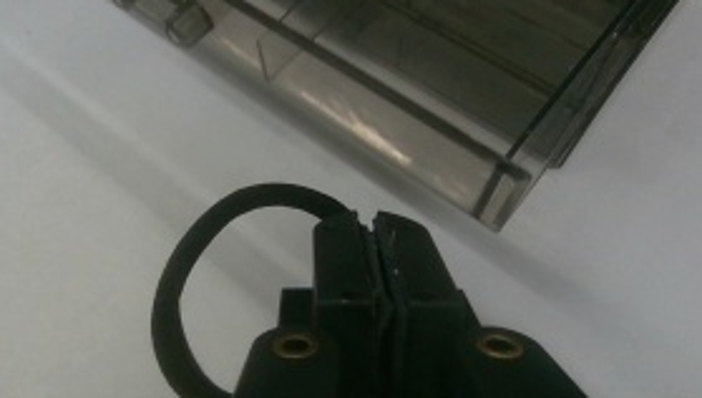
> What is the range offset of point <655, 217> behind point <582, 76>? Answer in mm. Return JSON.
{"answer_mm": 86}
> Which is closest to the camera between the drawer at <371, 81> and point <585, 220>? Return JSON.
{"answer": "drawer at <371, 81>"}
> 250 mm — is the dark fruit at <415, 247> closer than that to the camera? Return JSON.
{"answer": null}
